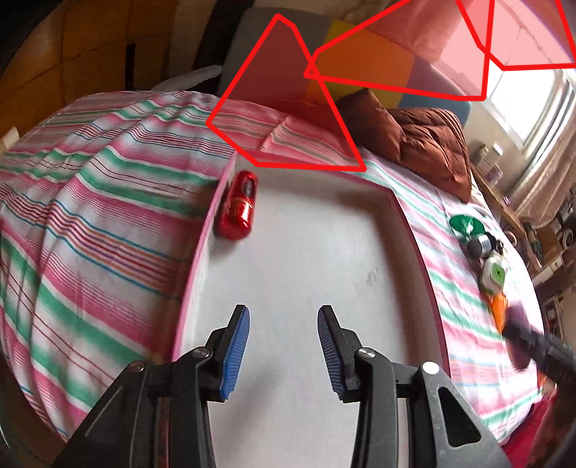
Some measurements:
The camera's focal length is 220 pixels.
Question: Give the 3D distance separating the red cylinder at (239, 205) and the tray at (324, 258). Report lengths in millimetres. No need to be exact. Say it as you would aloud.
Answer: Eighty-two millimetres.

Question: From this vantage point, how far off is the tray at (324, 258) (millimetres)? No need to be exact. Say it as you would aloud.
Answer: One hundred eighty-five millimetres.

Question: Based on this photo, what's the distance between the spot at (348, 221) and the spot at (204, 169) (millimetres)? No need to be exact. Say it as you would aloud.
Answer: One hundred sixty-six millimetres.

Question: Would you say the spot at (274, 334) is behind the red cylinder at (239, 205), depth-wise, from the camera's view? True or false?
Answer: False.

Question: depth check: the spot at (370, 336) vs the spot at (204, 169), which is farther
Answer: The spot at (204, 169).

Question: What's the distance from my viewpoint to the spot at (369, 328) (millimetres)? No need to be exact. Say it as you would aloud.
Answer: One hundred fifty-seven millimetres.

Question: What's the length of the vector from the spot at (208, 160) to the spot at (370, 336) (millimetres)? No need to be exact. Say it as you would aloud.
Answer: Two hundred forty-six millimetres.

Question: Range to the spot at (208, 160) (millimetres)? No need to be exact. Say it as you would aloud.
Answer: Two hundred thirty-four millimetres.

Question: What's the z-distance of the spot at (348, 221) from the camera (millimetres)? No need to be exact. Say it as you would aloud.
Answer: Two hundred twenty-two millimetres.

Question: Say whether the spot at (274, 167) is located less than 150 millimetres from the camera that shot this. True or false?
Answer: False.

